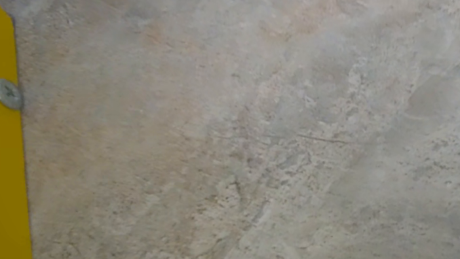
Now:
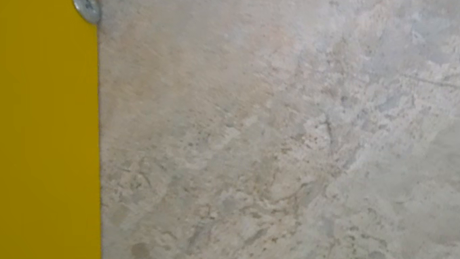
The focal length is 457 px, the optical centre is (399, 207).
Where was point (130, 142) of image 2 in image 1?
[59, 216]
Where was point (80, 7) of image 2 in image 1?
[1, 96]
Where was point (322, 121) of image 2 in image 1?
[232, 181]
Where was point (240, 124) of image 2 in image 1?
[158, 190]
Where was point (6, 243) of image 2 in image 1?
out of view
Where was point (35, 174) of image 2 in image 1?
out of view
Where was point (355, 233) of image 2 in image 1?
out of view
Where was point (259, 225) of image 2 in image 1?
out of view
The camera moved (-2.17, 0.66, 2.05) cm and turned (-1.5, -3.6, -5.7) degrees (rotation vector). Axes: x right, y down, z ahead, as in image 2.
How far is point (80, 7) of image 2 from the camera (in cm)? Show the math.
Same point in image 1: (1, 96)
Lens distortion: small, but non-square pixels can throw off triangulation
Estimated depth ≈ 14.7 cm
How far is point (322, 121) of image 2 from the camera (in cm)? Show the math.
Same point in image 1: (232, 181)
Lens distortion: small, but non-square pixels can throw off triangulation
Estimated depth ≈ 13.1 cm
